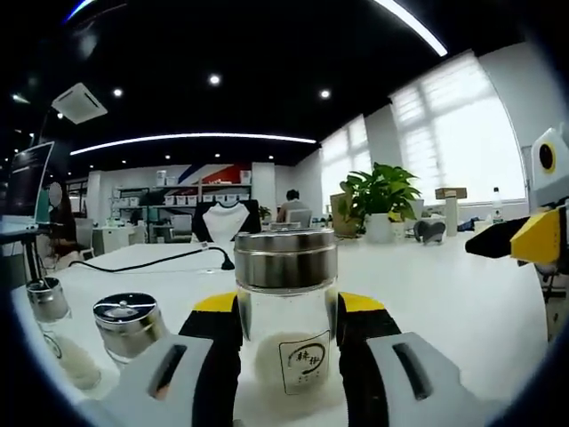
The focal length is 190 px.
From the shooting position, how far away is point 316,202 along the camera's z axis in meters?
4.669

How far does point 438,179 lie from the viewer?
5.610 ft

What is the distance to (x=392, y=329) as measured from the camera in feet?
0.199

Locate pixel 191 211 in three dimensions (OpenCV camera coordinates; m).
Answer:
(-2.711, -0.023, 4.624)

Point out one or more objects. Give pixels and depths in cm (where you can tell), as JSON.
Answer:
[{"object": "white table", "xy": [445, 303]}, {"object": "seasoning bottle", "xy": [284, 312], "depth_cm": 7.6}, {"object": "black cable", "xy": [153, 264]}]

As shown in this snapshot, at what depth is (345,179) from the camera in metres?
3.554

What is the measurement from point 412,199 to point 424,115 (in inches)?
76.69

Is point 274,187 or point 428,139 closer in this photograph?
point 428,139

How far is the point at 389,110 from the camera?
2263 millimetres

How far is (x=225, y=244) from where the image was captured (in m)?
0.921

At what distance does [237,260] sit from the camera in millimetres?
86

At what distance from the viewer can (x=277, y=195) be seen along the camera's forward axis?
548.1 cm

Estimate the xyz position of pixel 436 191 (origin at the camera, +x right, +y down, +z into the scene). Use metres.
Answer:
(1.291, -0.179, 1.267)

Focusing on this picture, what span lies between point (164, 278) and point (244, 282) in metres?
0.386

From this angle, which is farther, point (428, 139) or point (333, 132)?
point (333, 132)

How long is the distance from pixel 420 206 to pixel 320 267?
1.415m

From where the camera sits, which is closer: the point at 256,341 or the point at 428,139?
the point at 256,341

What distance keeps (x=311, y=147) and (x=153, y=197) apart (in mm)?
3949
